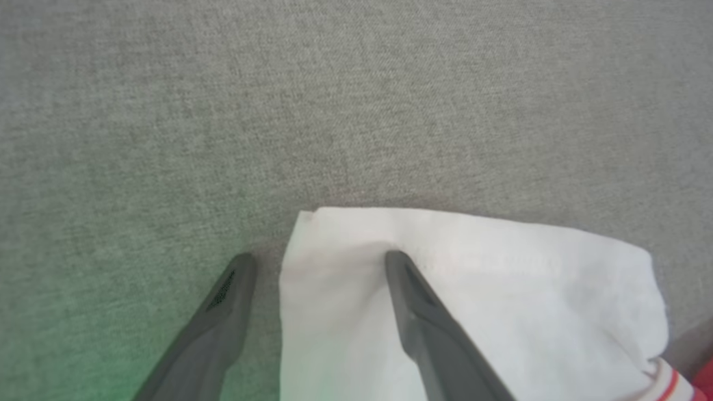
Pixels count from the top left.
**Question:** Is it point (x=670, y=152) or point (x=238, y=215) that's closer to the camera?
**Answer:** point (x=238, y=215)

**Question:** What distance is point (x=592, y=90) from the camera at (millimeters)? Digits only.
**Answer:** 147

**Question:** how far away is point (x=178, y=15) from the camera in this shot
Give it in millimeters. Digits only.
**Answer:** 92

**Question:** I'd like to know which is nearer the camera: point (x=691, y=339) or point (x=164, y=269).
**Answer:** point (x=164, y=269)

**Question:** I need the actual distance from point (x=115, y=334) to point (x=691, y=339), not the on-screen one. Give it in millimeters. Digits only.
**Answer:** 225

